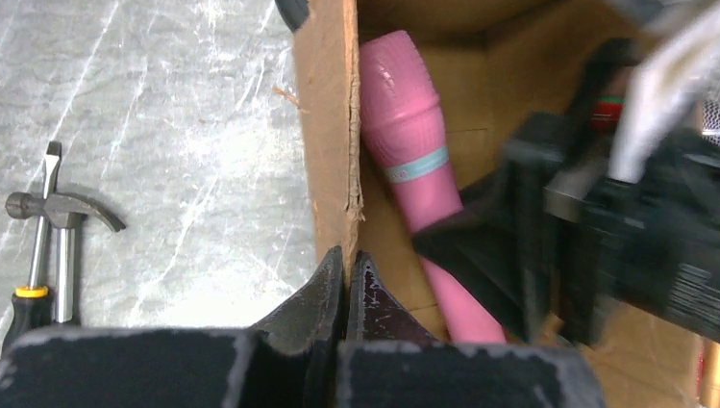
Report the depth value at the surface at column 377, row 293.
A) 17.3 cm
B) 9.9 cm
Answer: B
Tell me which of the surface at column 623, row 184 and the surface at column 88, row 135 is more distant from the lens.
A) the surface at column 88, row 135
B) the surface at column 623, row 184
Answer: A
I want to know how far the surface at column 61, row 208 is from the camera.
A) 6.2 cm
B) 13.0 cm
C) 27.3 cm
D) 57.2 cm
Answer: C
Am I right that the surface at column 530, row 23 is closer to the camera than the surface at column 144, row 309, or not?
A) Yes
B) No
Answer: A
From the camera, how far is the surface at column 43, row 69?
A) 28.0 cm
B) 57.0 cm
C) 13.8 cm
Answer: A
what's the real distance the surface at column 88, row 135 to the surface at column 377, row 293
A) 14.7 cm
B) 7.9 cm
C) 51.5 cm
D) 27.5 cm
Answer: D
